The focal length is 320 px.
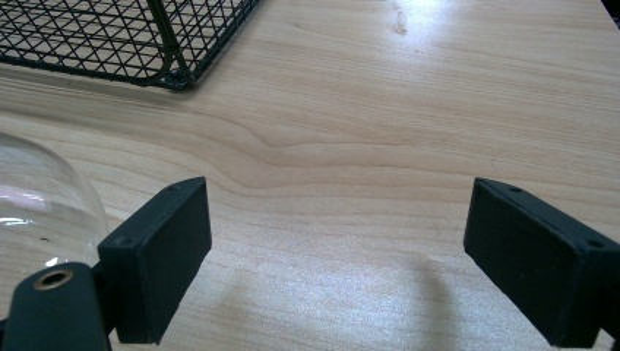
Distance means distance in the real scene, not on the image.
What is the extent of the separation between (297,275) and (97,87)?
0.528ft

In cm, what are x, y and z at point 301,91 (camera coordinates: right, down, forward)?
(-0.4, -4.6, 17.6)

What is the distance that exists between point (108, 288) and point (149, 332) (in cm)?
1.3

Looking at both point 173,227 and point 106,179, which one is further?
point 106,179

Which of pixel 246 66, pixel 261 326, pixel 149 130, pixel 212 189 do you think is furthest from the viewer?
pixel 246 66

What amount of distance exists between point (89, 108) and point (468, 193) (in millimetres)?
194

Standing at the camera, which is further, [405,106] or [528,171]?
[405,106]

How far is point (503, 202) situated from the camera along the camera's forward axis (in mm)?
77

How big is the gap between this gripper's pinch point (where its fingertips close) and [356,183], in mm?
28

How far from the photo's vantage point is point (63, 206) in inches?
5.15

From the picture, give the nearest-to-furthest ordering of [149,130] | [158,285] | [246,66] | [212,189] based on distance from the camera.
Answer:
[158,285]
[212,189]
[149,130]
[246,66]

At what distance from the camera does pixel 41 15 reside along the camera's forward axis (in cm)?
21.8

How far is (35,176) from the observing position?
0.142 m

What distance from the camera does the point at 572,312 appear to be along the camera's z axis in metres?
0.061

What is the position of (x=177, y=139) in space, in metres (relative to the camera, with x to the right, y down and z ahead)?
(-0.064, -0.017, 0.155)

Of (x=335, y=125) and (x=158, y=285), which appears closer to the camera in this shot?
(x=158, y=285)

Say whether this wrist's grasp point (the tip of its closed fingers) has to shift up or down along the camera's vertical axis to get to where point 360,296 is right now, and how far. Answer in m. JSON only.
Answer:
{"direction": "down", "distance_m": 0.035}

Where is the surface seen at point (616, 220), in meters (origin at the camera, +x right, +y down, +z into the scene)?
(0.122, 0.018, 0.126)

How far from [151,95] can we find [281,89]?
7.2 centimetres

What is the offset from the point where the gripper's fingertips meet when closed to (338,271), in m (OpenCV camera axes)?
(0.002, 0.028, 0.002)

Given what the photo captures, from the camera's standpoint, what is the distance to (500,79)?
0.180m

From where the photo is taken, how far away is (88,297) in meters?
0.053

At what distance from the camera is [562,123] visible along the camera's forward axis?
0.159 meters

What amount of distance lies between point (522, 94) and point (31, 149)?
0.254m

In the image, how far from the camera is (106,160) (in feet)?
0.485

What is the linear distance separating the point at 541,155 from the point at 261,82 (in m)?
0.147

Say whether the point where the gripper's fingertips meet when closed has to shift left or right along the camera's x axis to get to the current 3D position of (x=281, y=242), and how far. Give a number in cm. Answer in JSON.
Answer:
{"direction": "left", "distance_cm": 1.9}
